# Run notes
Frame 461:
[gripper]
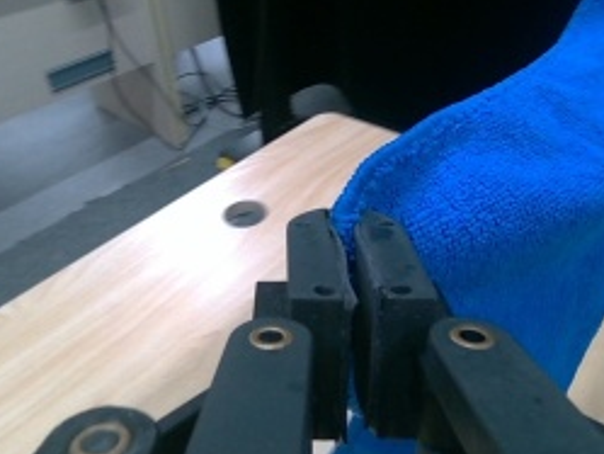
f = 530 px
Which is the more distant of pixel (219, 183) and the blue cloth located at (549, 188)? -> pixel (219, 183)
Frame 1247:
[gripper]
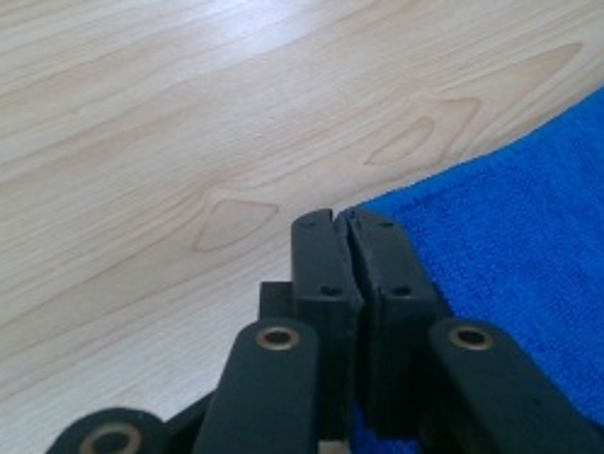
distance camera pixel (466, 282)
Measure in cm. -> 17
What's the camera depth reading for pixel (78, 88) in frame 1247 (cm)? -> 19
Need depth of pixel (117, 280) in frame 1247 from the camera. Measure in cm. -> 15
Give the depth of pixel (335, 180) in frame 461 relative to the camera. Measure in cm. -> 64
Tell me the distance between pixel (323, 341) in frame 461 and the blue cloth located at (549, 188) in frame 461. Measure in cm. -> 8
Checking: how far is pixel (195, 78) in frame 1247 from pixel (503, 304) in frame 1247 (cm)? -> 13
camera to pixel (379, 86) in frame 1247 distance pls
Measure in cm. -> 21
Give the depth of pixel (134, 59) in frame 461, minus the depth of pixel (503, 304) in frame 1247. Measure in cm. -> 146
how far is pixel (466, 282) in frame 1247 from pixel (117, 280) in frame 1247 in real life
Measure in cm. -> 11
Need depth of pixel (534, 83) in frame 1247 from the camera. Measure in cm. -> 23
